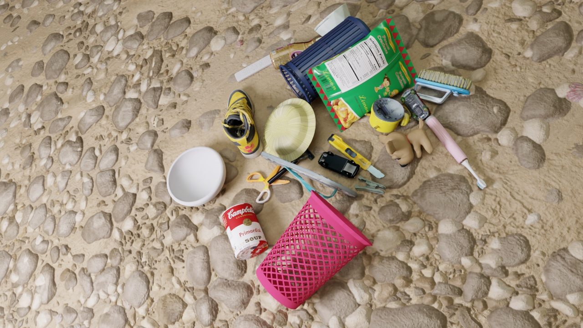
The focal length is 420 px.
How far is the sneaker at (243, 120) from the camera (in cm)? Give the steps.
Edge pixels: (233, 90), (249, 158)
Physical span across the view: about 19.9 cm
Apparent span = sqrt((249 - 233)^2 + (158 - 90)^2) = 70 px
Distance = focal length * physical span / apparent span = 420 * 19.9 / 70 = 119.4 cm
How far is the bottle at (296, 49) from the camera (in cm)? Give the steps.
Edge pixels: (274, 68), (319, 36)
Physical span across the view: about 16.5 cm
Apparent span = sqrt((319 - 274)^2 + (68 - 36)^2) = 55 px
Distance = focal length * physical span / apparent span = 420 * 16.5 / 55 = 126.0 cm
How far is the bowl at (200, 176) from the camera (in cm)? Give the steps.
Edge pixels: (196, 146), (196, 206)
Physical span across the view: about 16.9 cm
Apparent span = 206 - 146 = 60 px
Distance = focal length * physical span / apparent span = 420 * 16.9 / 60 = 118.3 cm
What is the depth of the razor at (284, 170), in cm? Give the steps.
Edge pixels: (267, 181), (312, 153)
Physical span across the view: about 14.4 cm
Apparent span = sqrt((312 - 267)^2 + (181 - 153)^2) = 53 px
Distance = focal length * physical span / apparent span = 420 * 14.4 / 53 = 114.1 cm
